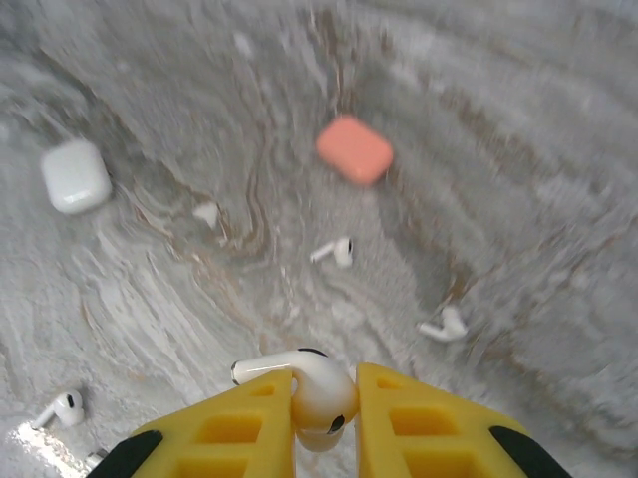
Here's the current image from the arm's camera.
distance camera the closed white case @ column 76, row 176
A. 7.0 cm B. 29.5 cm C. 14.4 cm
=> B
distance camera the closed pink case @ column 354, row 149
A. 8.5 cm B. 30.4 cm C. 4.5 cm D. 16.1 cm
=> B
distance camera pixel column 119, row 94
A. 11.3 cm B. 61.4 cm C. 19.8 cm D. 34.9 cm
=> D
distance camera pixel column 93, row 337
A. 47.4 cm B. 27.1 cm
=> B
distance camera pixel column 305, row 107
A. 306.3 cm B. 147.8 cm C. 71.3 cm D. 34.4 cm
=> D
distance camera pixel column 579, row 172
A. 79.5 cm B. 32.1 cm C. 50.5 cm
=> B
